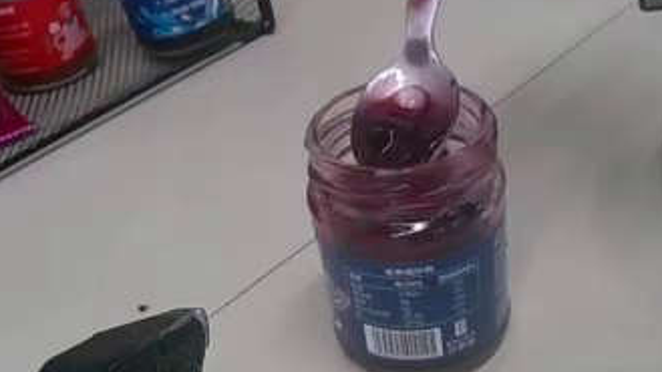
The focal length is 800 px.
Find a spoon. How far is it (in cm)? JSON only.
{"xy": [407, 107], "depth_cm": 20.9}
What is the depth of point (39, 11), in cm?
41.0
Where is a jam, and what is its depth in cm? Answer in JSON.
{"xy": [411, 240], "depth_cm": 21.1}
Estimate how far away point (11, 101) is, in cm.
43.2
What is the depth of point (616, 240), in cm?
29.4
